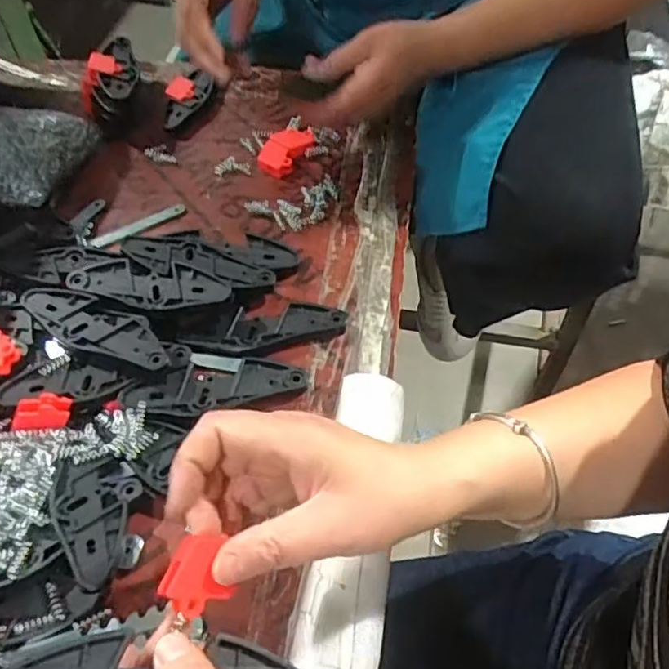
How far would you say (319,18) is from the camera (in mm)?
659

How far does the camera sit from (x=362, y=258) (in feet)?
1.689

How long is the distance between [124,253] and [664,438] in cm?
39.4

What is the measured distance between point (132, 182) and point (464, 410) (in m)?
0.798

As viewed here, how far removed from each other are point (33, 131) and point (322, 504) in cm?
47.4

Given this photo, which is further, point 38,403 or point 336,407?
point 336,407

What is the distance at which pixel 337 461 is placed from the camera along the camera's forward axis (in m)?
0.283

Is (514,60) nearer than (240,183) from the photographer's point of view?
Yes

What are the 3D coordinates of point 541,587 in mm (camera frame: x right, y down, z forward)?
(156, 191, 468)

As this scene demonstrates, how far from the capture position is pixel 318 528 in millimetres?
271

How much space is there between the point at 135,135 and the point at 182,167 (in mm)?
77

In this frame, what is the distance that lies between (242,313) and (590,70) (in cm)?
34.5

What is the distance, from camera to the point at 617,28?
1.702 feet

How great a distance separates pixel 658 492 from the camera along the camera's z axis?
350 millimetres

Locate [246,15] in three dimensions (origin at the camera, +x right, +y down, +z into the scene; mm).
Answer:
(-75, -271, 523)

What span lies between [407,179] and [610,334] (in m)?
0.924

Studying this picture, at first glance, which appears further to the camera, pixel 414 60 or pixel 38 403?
pixel 414 60

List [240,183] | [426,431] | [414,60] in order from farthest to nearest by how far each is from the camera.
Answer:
[426,431] > [240,183] > [414,60]

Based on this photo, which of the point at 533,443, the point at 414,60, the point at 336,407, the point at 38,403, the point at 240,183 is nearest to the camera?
the point at 533,443

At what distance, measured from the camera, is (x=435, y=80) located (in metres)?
0.534

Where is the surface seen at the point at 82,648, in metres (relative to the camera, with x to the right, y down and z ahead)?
(-0.102, 0.127, 0.246)

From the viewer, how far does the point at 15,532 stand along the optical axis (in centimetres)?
35.7

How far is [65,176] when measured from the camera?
0.572 m
